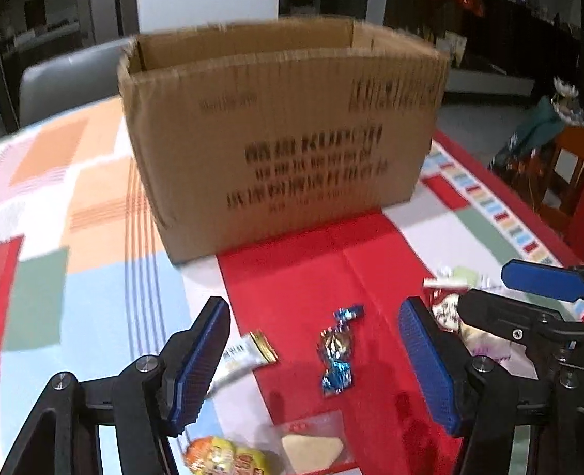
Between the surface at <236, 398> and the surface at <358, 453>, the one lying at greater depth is the surface at <236, 398>.
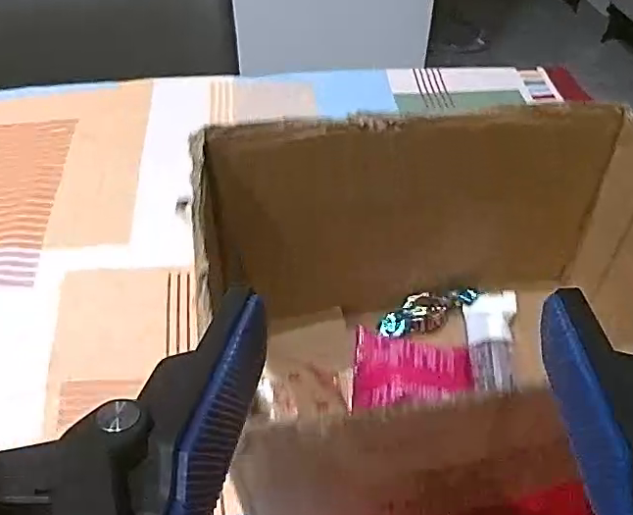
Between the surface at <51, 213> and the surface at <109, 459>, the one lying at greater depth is the surface at <51, 213>.
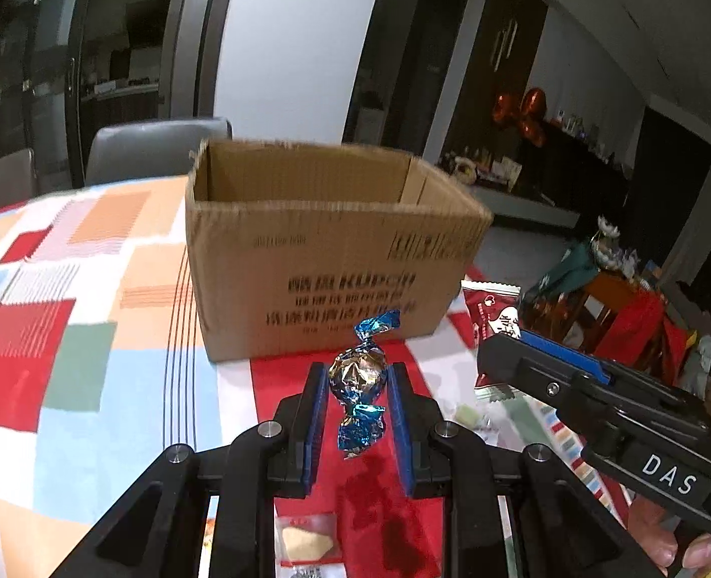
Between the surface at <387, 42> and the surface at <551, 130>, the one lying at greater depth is the surface at <387, 42>.
